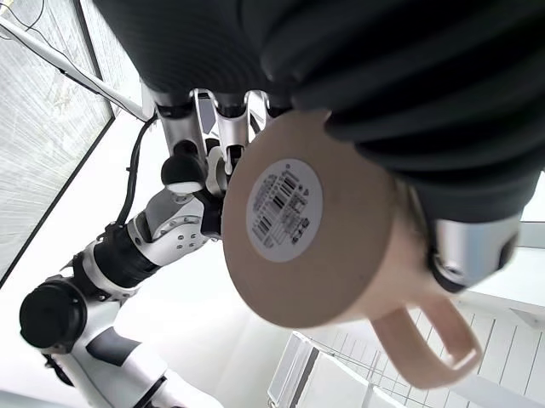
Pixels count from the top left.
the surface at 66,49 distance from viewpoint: 125 centimeters
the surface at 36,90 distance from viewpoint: 121 centimeters
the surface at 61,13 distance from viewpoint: 109 centimeters
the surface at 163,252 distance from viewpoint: 28 centimeters
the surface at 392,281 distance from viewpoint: 8 centimeters
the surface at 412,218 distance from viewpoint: 7 centimeters
